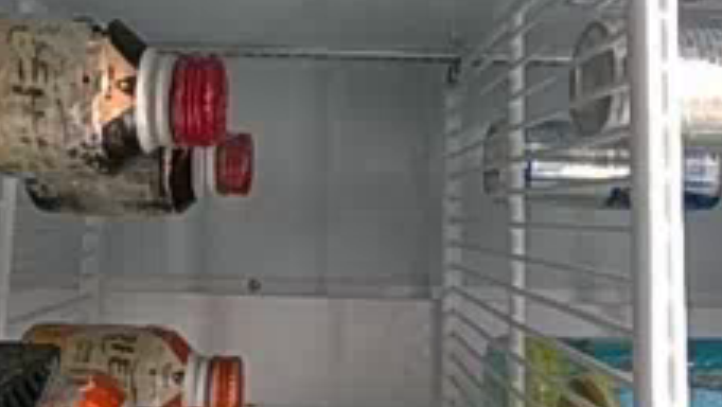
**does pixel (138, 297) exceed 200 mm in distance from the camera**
yes

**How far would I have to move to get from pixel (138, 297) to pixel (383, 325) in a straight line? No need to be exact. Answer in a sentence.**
Measured in 3D, the distance from pixel (138, 297) to pixel (383, 325) is 193 mm.

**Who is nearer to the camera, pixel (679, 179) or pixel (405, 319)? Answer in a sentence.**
Between pixel (679, 179) and pixel (405, 319), the one that comes first in depth is pixel (679, 179).

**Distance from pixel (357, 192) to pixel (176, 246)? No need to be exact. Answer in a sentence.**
Pixel (357, 192) lies at a distance from pixel (176, 246) of about 153 mm.

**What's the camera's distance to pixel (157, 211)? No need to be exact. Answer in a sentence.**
Along the camera's viewing axis, pixel (157, 211) is 394 mm out.

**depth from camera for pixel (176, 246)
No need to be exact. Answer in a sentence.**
The distance between the lens and pixel (176, 246) is 556 mm.

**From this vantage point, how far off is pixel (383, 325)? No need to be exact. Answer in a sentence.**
From the lens, pixel (383, 325) is about 549 mm away.

